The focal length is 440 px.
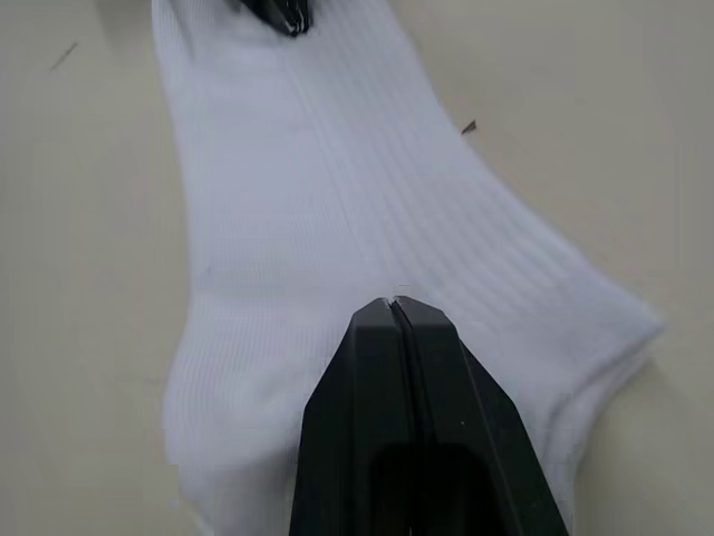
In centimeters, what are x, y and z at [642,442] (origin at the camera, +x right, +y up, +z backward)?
(5.8, -3.6, -8.7)

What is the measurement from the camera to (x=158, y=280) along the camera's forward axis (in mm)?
117

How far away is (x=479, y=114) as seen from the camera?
0.140m

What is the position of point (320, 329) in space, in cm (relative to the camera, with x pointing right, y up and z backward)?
(-0.8, -1.5, -9.9)

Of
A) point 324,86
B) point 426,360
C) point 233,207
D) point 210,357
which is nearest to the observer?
point 426,360

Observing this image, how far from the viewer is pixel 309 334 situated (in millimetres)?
99

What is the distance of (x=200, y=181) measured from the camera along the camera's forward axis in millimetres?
133

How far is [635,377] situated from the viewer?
0.091 meters

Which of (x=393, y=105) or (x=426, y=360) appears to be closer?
(x=426, y=360)

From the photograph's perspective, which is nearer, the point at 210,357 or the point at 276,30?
the point at 210,357

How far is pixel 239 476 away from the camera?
8.0cm

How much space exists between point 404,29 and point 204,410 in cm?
15.1

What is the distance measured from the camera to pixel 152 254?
0.122 metres

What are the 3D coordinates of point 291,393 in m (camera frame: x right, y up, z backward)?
(-0.013, -0.026, -0.089)

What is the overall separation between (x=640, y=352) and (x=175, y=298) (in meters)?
0.110

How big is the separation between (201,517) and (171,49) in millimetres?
156

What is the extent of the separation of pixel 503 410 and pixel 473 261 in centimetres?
4.7

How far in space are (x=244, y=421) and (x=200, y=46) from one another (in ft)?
0.462

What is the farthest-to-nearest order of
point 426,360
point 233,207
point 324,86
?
point 324,86 → point 233,207 → point 426,360

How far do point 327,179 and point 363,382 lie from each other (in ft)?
0.235

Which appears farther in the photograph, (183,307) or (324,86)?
(324,86)

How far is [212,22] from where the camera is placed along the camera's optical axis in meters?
0.168

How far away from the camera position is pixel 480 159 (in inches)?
5.05
